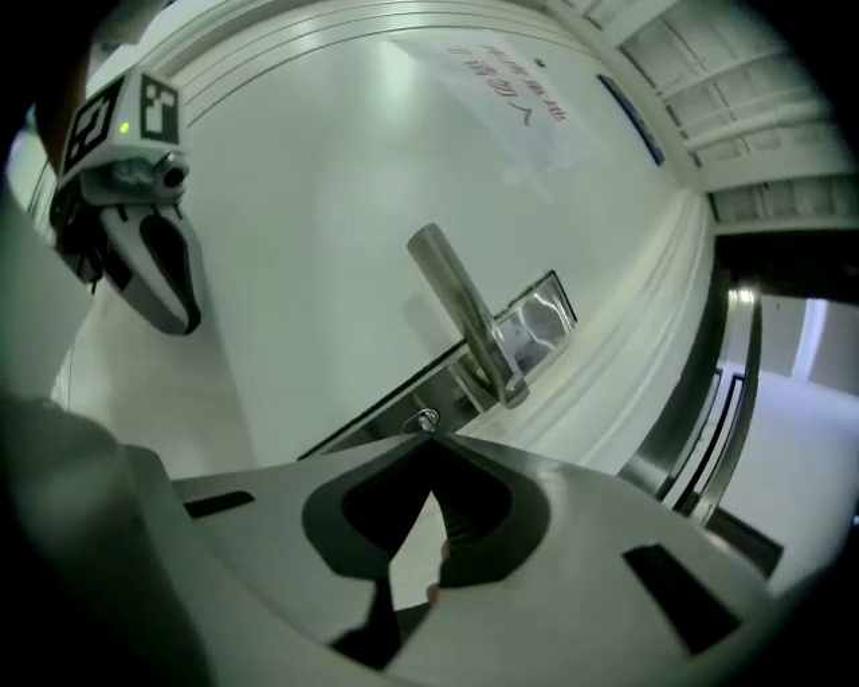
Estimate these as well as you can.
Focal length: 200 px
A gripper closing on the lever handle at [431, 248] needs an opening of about 2 cm.
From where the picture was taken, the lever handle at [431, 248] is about 10 cm away.
